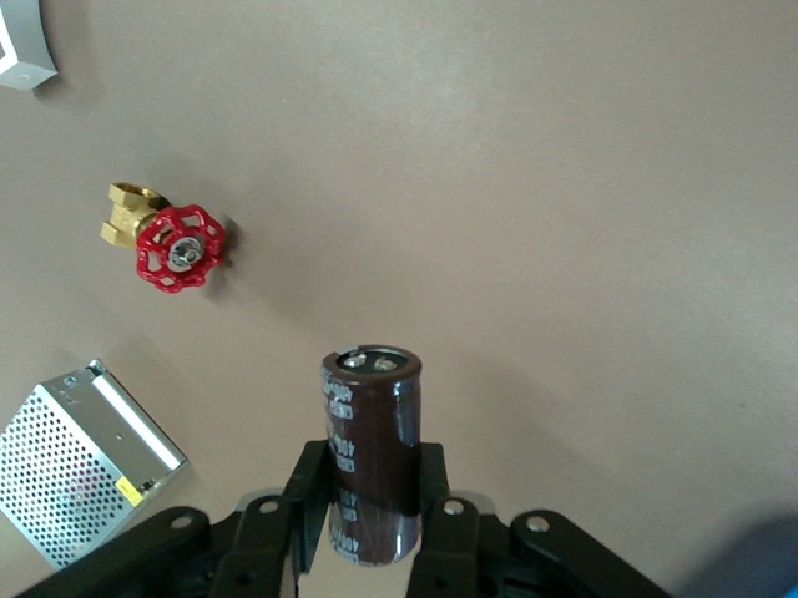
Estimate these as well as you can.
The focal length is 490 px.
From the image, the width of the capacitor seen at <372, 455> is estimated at 0.026 meters.
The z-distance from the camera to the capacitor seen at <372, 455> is 0.137 meters.
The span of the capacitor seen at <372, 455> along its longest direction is 0.067 meters.
